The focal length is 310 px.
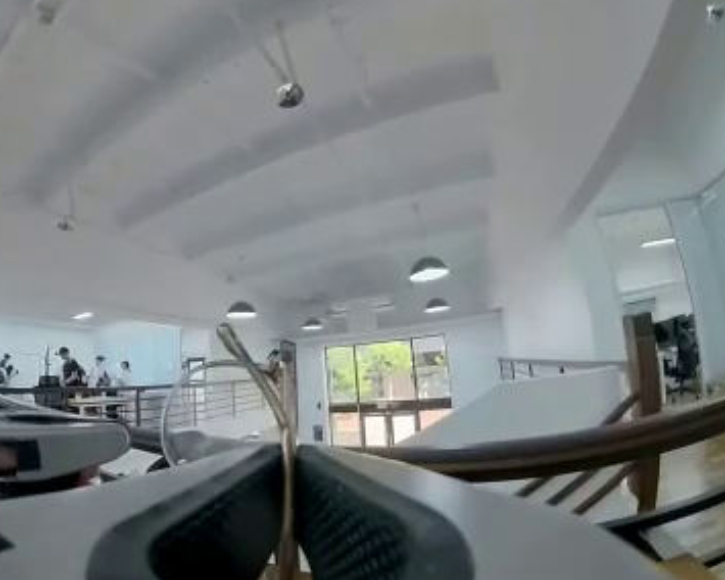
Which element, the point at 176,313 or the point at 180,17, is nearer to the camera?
the point at 180,17

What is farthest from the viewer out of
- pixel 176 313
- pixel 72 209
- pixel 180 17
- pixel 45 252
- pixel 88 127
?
pixel 176 313

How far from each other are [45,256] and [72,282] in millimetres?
637

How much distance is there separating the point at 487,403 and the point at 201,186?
151.88 inches

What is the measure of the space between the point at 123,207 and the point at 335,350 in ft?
16.719

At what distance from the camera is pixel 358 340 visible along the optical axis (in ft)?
22.382

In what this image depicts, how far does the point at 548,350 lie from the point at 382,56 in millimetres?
3857

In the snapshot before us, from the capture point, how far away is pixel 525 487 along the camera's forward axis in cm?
165.7

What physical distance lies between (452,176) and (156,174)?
396.1 cm

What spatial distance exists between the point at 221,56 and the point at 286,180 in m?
2.049

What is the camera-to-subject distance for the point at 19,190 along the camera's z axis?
2.397 m

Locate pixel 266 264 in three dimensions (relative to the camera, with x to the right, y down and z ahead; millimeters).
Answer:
(-1841, -497, 5739)

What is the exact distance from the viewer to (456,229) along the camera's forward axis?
18.108 ft

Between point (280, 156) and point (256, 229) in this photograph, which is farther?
point (256, 229)

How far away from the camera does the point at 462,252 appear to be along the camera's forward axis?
246.73 inches

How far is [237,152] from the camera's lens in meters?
3.240

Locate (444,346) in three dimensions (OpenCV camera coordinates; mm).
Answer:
(1768, 1196, 6668)

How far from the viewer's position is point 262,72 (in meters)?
2.275

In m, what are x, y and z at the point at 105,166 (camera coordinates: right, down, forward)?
(-3.008, -1.524, 2.737)

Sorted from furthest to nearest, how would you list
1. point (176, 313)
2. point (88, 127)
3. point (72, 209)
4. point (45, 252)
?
point (176, 313) > point (45, 252) > point (72, 209) > point (88, 127)

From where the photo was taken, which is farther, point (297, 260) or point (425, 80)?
point (297, 260)

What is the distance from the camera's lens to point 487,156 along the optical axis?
13.198ft

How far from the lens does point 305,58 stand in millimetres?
2249
